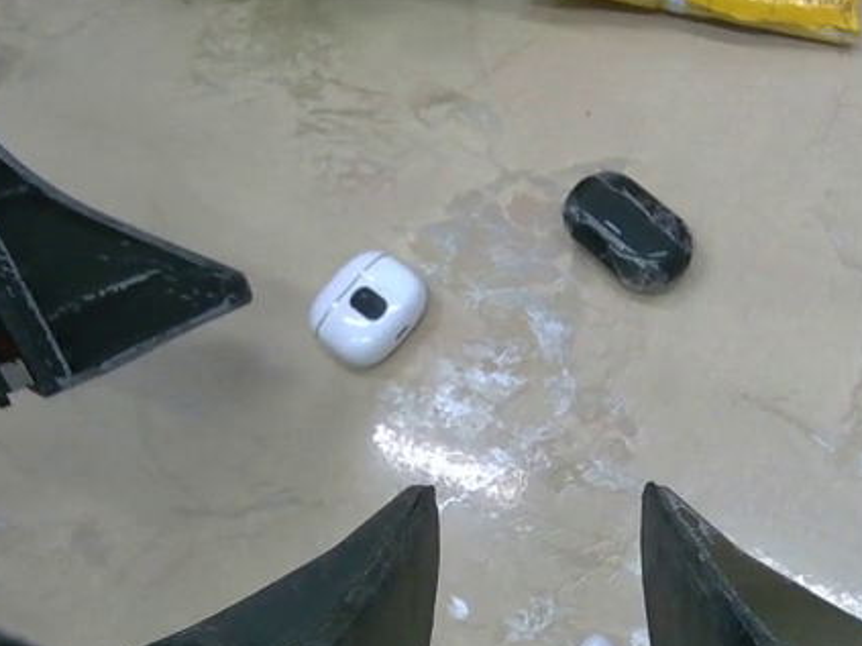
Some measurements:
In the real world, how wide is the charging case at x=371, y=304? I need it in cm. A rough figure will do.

5 centimeters wide.

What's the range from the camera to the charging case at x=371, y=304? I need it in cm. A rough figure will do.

Approximately 37 centimeters.

